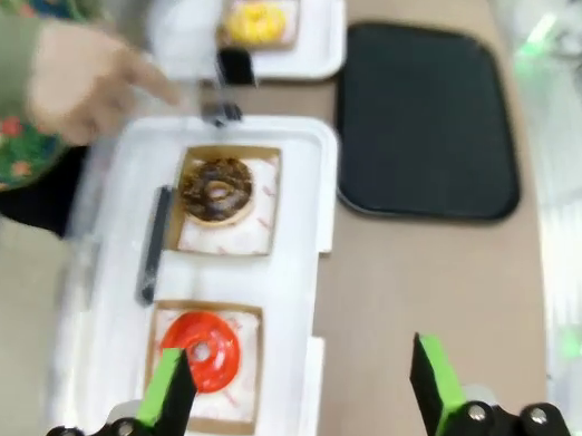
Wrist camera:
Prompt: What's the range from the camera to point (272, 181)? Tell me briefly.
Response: The estimated depth of point (272, 181) from the camera is 51.5 centimeters.

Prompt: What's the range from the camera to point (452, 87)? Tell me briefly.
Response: The estimated depth of point (452, 87) from the camera is 56.6 centimeters.

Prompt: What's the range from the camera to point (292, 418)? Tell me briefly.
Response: The estimated depth of point (292, 418) from the camera is 41.9 centimeters.

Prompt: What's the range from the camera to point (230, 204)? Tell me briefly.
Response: The estimated depth of point (230, 204) from the camera is 48.4 centimeters.

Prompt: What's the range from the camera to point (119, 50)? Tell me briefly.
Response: The estimated depth of point (119, 50) from the camera is 26.4 centimeters.

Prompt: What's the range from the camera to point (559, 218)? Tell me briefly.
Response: The estimated depth of point (559, 218) from the camera is 62.8 centimeters.

